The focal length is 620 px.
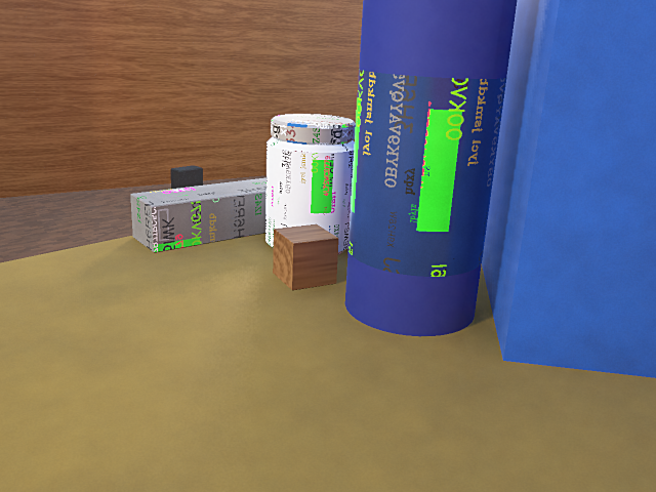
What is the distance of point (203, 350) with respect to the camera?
0.357 meters

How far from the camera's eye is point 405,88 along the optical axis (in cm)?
34.1

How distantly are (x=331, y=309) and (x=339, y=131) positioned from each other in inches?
5.60

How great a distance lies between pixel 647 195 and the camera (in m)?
0.320

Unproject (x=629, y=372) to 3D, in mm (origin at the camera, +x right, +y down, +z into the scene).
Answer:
(171, 72, 352)

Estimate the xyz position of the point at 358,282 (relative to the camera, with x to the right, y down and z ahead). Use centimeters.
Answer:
(1.9, 2.3, 39.6)

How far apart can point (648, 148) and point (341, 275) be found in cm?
23.3

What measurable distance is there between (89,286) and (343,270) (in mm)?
186

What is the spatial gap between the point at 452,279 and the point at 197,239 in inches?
9.31

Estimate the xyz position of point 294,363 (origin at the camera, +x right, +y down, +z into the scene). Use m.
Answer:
(-0.019, 0.065, 0.348)

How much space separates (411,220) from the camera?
0.362 metres

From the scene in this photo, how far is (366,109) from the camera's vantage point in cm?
36.4

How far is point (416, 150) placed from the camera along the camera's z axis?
34.9cm

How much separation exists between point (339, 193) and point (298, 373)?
0.190 m

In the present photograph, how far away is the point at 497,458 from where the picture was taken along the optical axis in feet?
0.909

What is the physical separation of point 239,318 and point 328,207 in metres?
0.131

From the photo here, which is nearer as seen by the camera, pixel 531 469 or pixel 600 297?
pixel 531 469

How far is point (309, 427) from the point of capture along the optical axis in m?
0.292

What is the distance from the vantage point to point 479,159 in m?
0.358
